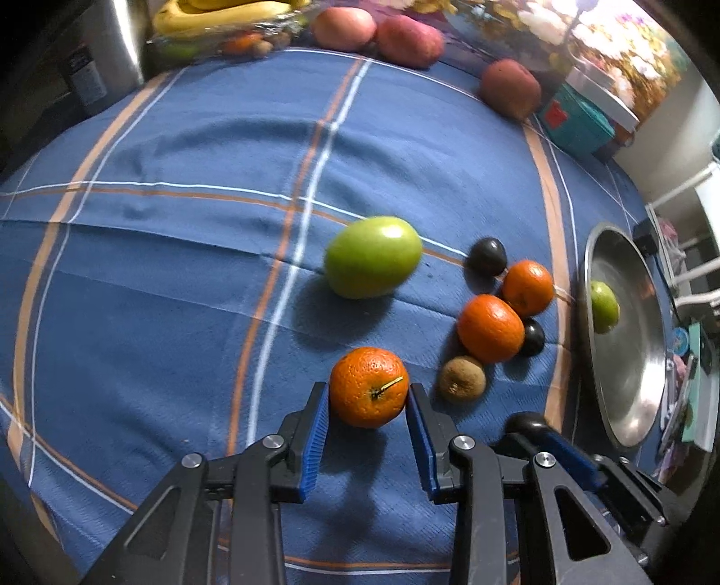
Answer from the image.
Tell me the distance between the brown kiwi at pixel (461, 382) and the green apple at pixel (373, 254).
=> 78 mm.
Does the width of the green apple at pixel (373, 254) exceed 36 mm?
=> Yes.
So how far away from us is the brown kiwi at pixel (461, 382) in this picture?
=> 134 mm.
Camera-to-green apple at pixel (373, 254) range?
=> 123 mm.
